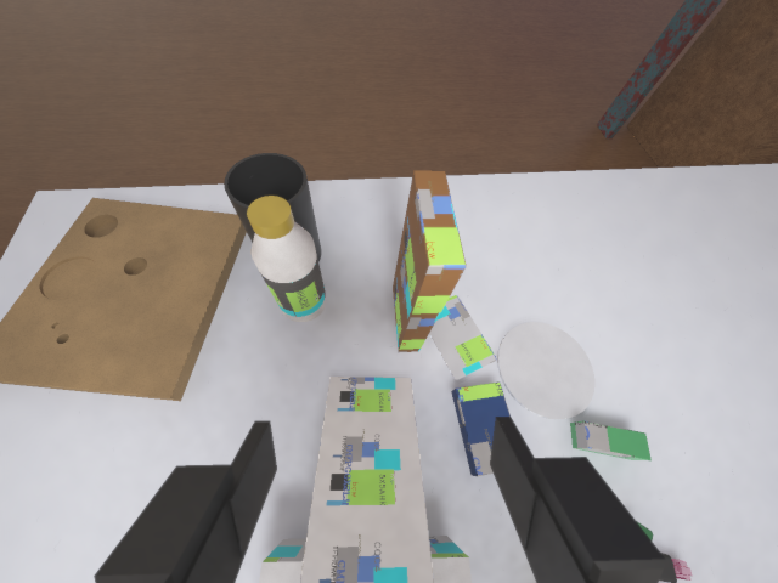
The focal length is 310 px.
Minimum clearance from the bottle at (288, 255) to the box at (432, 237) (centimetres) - 7.6 cm
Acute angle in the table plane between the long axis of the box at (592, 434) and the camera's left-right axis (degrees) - 10 deg
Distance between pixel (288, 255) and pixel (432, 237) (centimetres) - 11.6 cm
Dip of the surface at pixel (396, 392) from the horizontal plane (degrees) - 26 deg
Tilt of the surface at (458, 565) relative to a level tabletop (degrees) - 0 deg
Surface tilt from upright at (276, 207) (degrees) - 90 deg
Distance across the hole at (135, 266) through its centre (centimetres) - 2.3 cm
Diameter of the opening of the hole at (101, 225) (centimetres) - 3.4 cm
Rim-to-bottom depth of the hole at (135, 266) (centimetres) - 1.3 cm
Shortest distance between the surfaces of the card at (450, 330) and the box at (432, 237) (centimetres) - 0.4 cm
